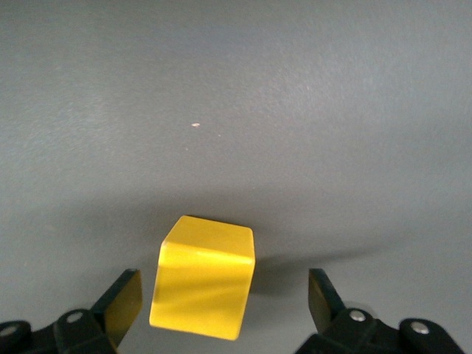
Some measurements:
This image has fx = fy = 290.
> width of the block, in inches?
1.9 inches.
> So how far away from us is the block in this picture, in inches?
5.5 inches.
